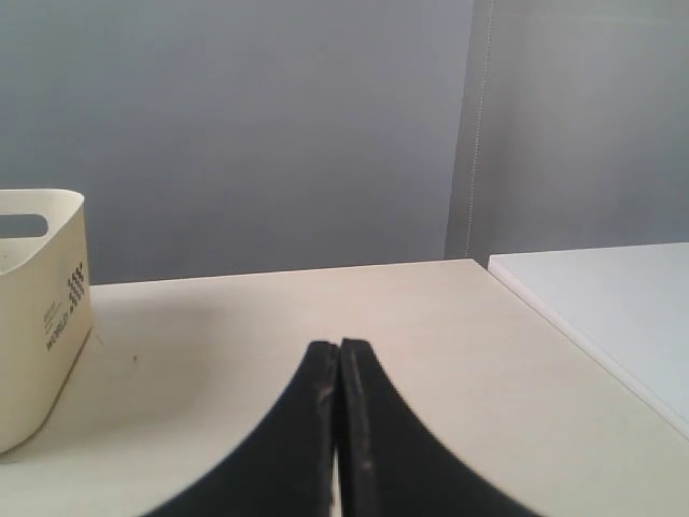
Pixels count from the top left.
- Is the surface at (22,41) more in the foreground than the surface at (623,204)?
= yes
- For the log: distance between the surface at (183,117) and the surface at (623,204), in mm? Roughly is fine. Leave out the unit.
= 847
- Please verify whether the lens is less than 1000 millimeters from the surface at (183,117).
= yes
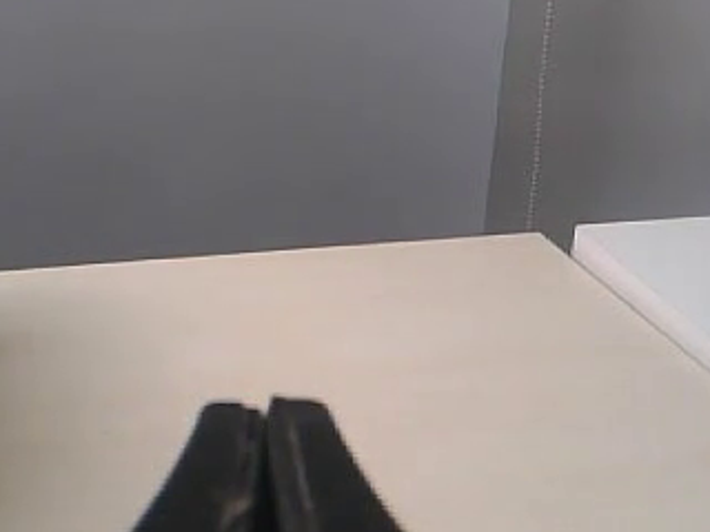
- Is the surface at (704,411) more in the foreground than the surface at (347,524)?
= no
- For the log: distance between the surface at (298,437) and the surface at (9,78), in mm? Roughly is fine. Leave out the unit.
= 845
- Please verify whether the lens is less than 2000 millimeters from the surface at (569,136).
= yes
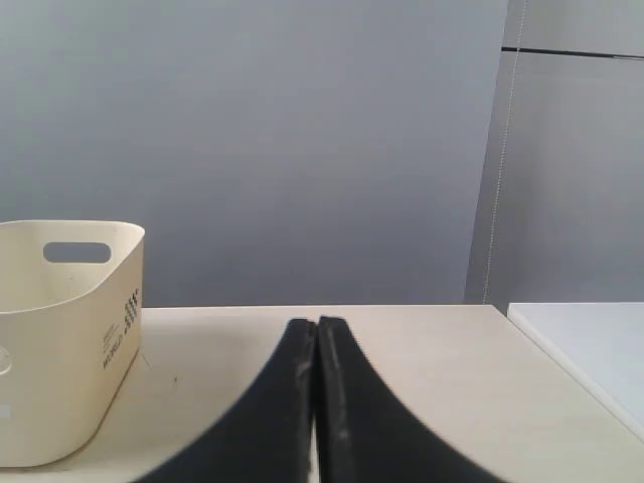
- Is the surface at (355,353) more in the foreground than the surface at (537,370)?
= yes
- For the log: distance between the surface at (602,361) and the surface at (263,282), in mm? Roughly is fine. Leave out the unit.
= 586
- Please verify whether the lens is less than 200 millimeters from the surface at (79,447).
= no
